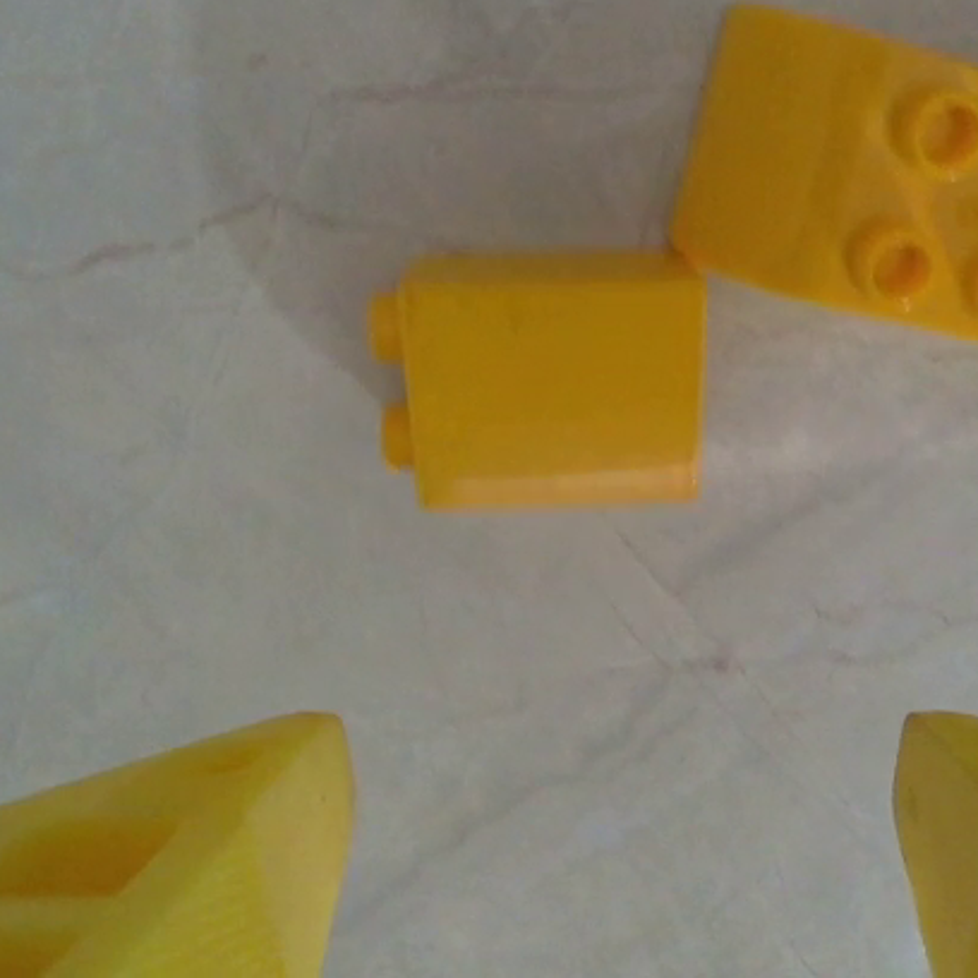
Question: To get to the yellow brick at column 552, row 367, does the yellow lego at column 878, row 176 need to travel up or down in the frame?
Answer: down

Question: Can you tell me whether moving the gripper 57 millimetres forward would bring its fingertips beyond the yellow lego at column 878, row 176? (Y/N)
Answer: Y

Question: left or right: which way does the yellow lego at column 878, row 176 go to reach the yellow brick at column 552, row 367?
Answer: left

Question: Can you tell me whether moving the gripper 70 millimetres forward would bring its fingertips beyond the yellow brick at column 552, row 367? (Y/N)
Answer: Y

